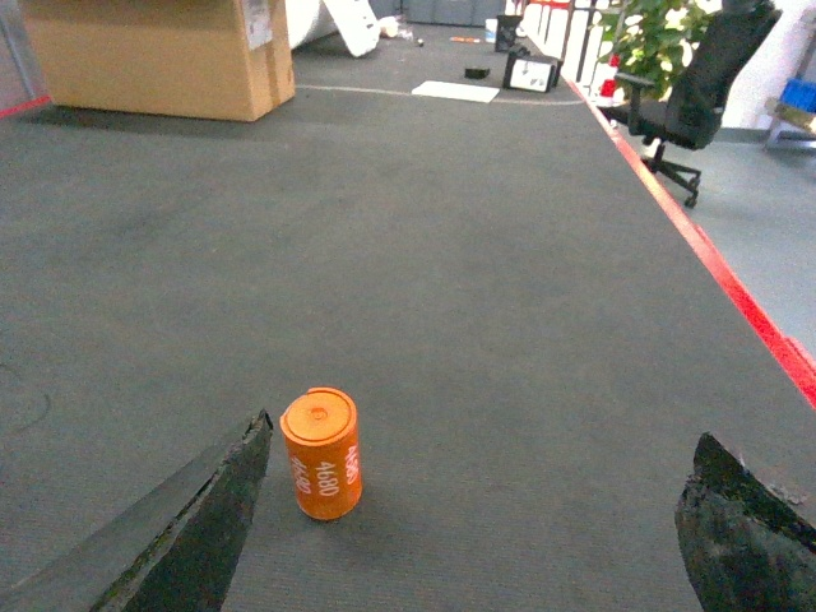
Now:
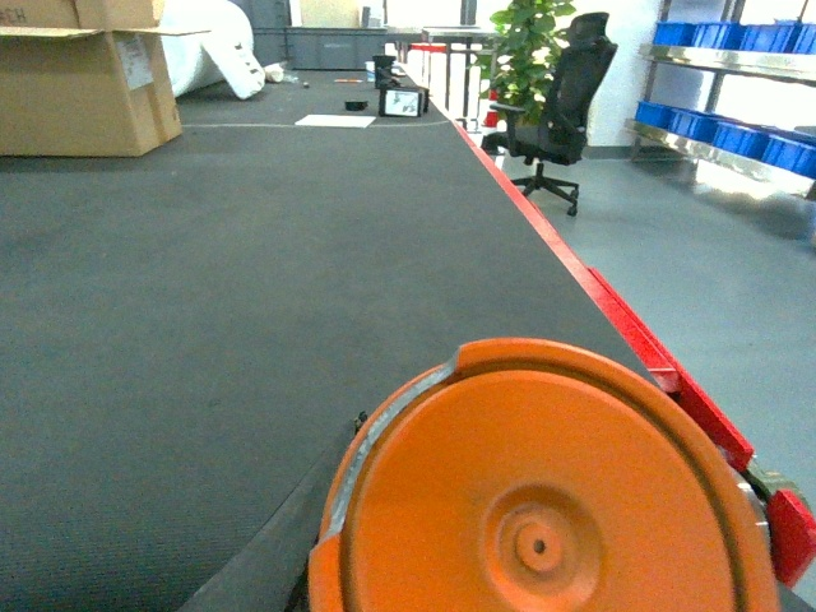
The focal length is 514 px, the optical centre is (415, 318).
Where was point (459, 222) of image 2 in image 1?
[610, 246]
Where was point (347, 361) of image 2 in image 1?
[494, 451]
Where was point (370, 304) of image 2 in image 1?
[515, 361]
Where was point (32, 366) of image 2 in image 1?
[134, 403]
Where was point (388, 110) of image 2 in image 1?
[514, 82]
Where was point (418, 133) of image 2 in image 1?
[549, 114]
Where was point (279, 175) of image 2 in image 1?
[399, 159]
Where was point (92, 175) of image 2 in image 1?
[204, 142]
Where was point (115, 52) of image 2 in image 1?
[239, 9]
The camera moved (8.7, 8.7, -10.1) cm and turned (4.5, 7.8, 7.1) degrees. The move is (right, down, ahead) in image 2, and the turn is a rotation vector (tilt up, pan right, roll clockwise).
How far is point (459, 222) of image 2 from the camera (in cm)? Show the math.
Same point in image 1: (610, 246)
Lens distortion: small
Without the rotation = (610, 246) rotated by (-4.5, -7.8, -7.1) degrees = (525, 271)
Parallax in x = 525 - 459 = 66 px
Pixels from centre = 525 - 415 = 110 px
Depth = (focal length · move right - pixels from centre · move ahead) / parallax = (514 · 8.7 - 110 · (-10.1)) / 66 = (4471.8 - (-1111)) / 66 = 5582.8 / 66 = 84.6 cm
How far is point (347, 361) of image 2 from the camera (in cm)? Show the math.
Same point in image 1: (494, 451)
Lens distortion: small
Without the rotation = (494, 451) rotated by (-4.5, -7.8, -7.1) degrees = (443, 486)
Parallax in y = 486 - 361 = 125 px
Pixels from centre = 486 - 318 = 168 px
Depth = (focal length · move down - pixels from centre · move ahead) / parallax = (514 · 8.7 - 168 · (-10.1)) / 125 = (4471.8 - (-1696.8)) / 125 = 6168.6 / 125 = 49.3 cm
